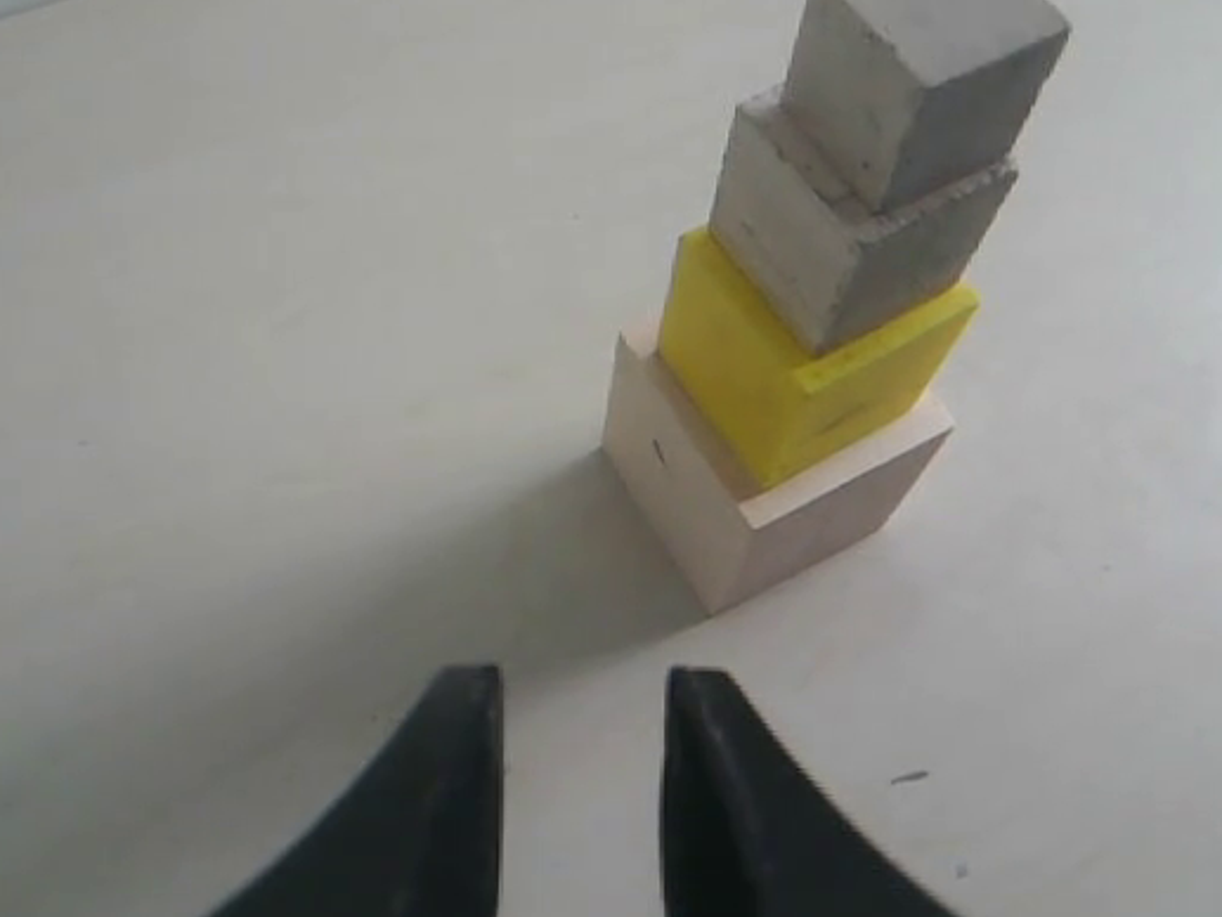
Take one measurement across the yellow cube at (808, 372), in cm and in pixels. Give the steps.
Physical size ≈ 8.0 cm
Endpoints: (660, 340), (918, 397)
Size in the image = √((918 - 660)² + (397 - 340)²) = 264 px
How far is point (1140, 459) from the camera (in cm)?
46.0
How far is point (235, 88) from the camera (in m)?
0.535
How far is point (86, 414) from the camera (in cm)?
44.6
